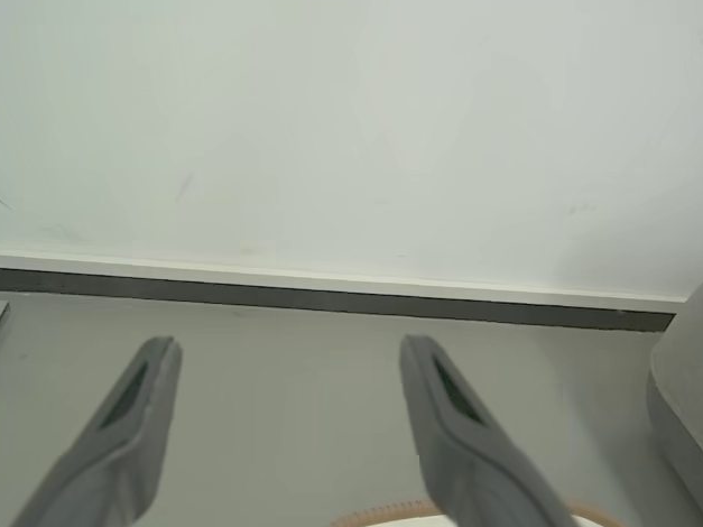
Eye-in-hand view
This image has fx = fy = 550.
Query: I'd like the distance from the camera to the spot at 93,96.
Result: About 661 millimeters from the camera.
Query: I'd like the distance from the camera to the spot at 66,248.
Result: About 768 millimeters from the camera.
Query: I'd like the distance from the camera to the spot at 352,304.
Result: About 884 millimeters from the camera.
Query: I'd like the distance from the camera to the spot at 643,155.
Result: About 811 millimeters from the camera.
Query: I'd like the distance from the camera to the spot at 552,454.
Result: About 721 millimeters from the camera.
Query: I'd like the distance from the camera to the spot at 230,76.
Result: About 676 millimeters from the camera.
